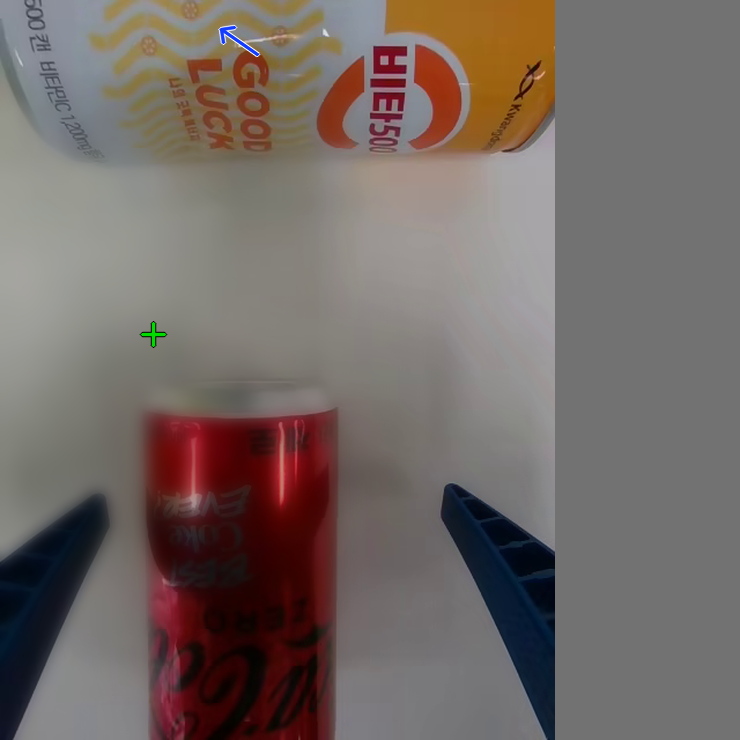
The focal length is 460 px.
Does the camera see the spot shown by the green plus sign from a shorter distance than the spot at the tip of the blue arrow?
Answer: No
